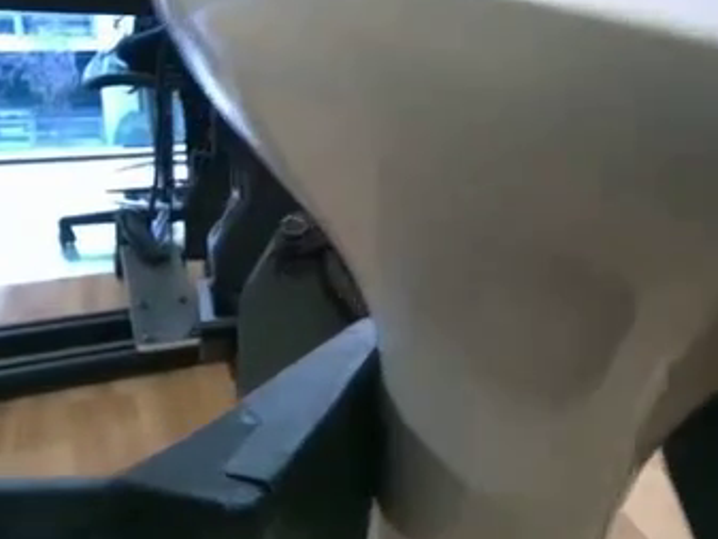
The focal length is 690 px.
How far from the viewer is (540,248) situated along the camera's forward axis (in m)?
0.063

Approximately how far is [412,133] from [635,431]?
43 millimetres

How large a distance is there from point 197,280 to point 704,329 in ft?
1.888

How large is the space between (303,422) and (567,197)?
0.116 ft

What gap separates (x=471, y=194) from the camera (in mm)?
62

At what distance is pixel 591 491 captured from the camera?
0.083 meters

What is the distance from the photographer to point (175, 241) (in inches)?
24.42

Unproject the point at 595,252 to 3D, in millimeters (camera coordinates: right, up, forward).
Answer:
(22, 2, 62)

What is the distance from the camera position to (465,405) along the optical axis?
80 mm

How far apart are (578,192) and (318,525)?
1.75 inches

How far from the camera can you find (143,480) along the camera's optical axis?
0.064 meters

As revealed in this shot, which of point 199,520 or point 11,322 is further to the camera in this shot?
point 11,322

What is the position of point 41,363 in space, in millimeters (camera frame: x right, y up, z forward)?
(-227, -67, 529)

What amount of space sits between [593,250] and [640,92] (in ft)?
0.053

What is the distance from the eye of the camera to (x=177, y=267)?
24.75 inches

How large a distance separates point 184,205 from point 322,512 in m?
0.465

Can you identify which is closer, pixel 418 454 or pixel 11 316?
pixel 418 454

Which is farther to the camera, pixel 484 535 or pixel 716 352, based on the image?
pixel 484 535

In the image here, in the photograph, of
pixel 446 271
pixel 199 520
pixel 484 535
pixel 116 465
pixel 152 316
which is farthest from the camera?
pixel 152 316

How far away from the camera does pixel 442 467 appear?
0.087 metres

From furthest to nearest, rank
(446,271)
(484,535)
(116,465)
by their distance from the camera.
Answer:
(116,465)
(484,535)
(446,271)

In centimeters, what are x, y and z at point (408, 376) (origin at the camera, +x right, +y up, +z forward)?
(0.6, -1.3, 8.4)

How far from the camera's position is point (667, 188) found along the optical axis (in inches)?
2.16
